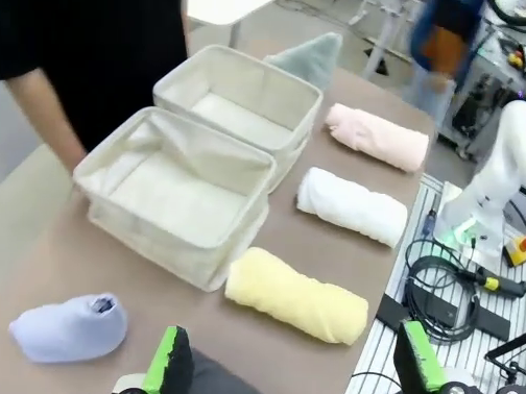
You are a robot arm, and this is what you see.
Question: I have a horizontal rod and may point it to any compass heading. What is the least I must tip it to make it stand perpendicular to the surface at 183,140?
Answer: approx. 26 deg

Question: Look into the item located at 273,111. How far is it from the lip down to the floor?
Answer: approx. 0.128 m

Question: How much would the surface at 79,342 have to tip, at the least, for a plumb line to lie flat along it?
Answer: approx. 6 deg

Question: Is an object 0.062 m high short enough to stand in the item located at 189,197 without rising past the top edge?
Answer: yes

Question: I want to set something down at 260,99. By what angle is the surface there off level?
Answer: approx. 85 deg

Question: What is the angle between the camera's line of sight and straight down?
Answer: approx. 38 deg

